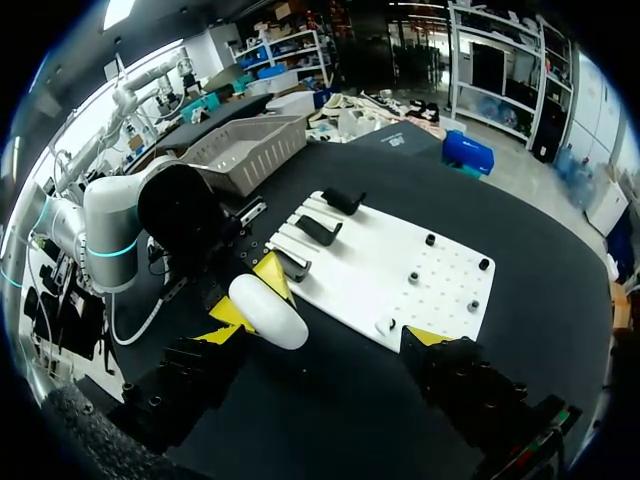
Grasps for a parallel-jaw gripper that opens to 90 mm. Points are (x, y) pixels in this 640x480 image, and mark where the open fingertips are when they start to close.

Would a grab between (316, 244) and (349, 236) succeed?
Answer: No

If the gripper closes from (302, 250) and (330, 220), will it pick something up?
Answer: Yes

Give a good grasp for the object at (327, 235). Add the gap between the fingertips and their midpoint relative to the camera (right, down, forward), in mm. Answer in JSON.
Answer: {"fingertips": [[311, 248], [329, 225]], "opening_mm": 42, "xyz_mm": [-5, -20, 279]}

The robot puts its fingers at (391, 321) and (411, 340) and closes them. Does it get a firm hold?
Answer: No

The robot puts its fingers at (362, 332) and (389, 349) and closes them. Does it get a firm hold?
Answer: No

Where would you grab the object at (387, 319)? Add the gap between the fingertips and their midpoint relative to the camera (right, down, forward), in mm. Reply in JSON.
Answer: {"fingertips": [[371, 317], [399, 338]], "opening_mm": 37, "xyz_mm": [61, 78, 197]}

